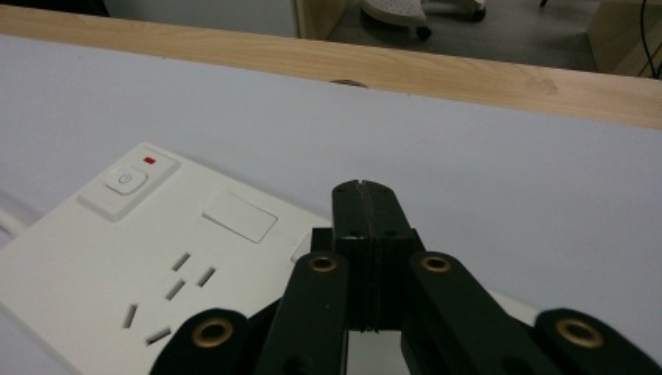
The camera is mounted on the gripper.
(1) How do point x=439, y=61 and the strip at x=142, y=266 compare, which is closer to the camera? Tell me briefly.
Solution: The strip at x=142, y=266 is nearer.
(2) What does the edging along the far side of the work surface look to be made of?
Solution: It looks like light-coloured wood or a wood-effect laminate.
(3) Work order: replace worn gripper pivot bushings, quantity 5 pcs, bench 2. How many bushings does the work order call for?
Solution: 5 pcs
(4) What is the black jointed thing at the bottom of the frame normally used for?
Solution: gripping and picking up objects
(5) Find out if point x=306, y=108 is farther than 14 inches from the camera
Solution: no
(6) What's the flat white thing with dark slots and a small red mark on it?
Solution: It's a power strip with outlet slots and a power button.
